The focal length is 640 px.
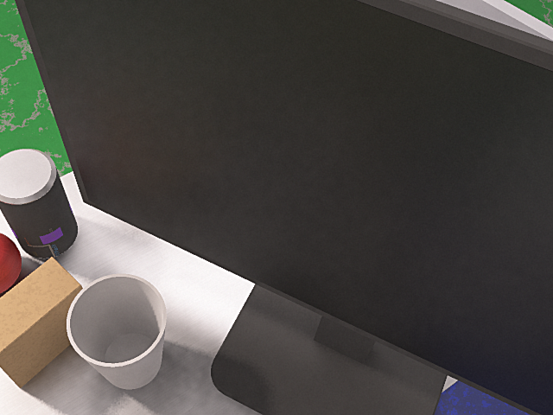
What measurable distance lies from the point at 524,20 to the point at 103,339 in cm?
63.1

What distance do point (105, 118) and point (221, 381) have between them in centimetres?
29.5

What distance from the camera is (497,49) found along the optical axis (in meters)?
0.286

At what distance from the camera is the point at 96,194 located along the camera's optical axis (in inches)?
23.59

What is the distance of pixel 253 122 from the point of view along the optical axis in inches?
15.90

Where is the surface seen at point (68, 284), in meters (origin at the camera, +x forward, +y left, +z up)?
(0.588, 0.194, -0.072)

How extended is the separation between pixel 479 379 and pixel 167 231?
0.303 metres

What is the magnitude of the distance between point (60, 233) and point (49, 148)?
1.300 m

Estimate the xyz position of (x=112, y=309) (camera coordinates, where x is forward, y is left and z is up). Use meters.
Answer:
(0.612, 0.159, -0.099)

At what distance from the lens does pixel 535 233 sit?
369 millimetres

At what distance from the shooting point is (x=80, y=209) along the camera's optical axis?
0.736 m

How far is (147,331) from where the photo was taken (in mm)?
648

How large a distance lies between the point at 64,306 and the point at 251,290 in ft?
0.654

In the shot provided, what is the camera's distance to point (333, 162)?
0.399 m

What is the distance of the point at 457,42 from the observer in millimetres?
292

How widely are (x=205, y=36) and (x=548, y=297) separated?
0.268 m

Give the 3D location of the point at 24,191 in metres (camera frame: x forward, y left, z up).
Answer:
(0.602, 0.242, 0.015)

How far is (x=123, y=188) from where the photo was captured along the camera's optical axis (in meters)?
0.562
